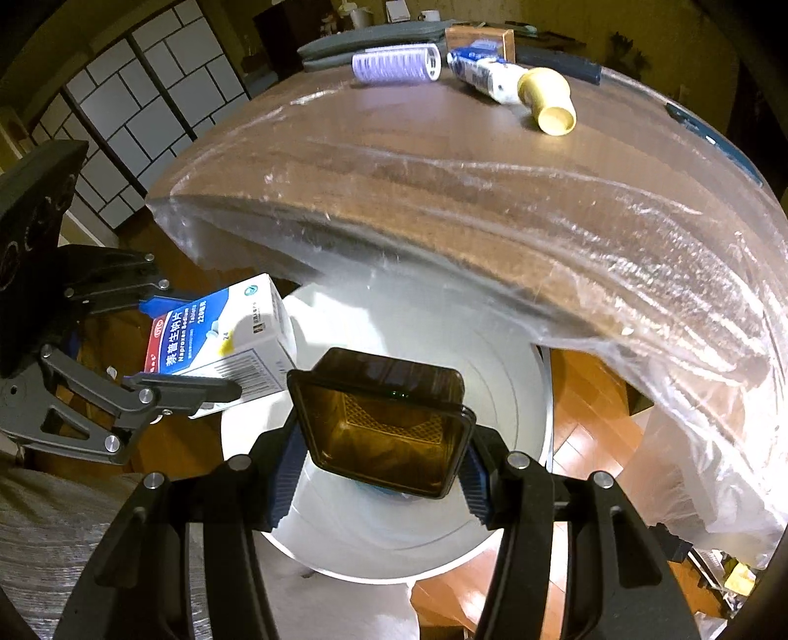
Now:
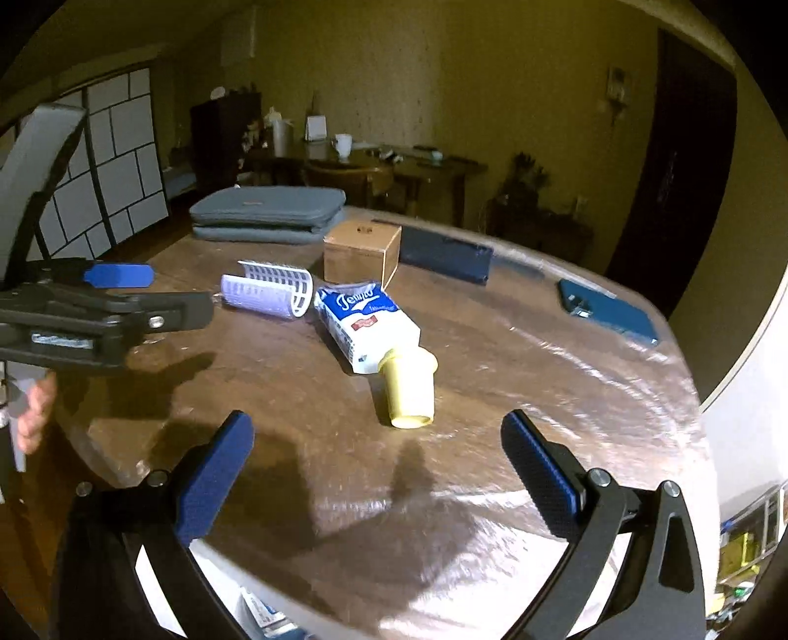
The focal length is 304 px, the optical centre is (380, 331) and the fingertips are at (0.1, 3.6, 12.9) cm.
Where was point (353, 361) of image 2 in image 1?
[493, 89]
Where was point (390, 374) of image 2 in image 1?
[529, 87]
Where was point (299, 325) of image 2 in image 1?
[434, 87]
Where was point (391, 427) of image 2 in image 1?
[540, 132]
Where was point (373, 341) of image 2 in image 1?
[507, 80]
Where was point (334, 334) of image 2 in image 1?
[471, 77]
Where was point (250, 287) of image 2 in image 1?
[382, 57]
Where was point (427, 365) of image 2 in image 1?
[561, 82]
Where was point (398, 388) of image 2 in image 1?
[539, 91]
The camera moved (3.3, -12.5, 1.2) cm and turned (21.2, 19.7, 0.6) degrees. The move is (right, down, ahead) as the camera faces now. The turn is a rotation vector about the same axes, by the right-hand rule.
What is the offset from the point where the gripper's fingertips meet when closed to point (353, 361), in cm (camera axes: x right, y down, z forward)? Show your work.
Match in image 1: (493, 89)
Lens distortion: too large to triangulate
Depth: about 21.3 cm
Right of the camera = (x - centre x) * depth / focal length = (353 - 380) * 21.3 / 304 = -1.9 cm
Down from the camera = (y - centre y) * depth / focal length = (361 - 331) * 21.3 / 304 = 2.1 cm
From the fingertips = (right, down, depth) - fingertips = (-1.9, 2.1, 21.3) - (0.1, 3.6, 12.9) = (-2.0, -1.5, 8.4) cm
Between the fingers? no
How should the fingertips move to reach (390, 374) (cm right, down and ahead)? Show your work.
Match in image 1: (529, 87)
Lens distortion: too large to triangulate
Depth: about 19.4 cm
Right of the camera = (x - centre x) * depth / focal length = (390 - 380) * 19.4 / 304 = 0.6 cm
Down from the camera = (y - centre y) * depth / focal length = (374 - 331) * 19.4 / 304 = 2.7 cm
From the fingertips = (right, down, depth) - fingertips = (0.6, 2.7, 19.4) - (0.1, 3.6, 12.9) = (0.5, -0.9, 6.5) cm
Between the fingers? no
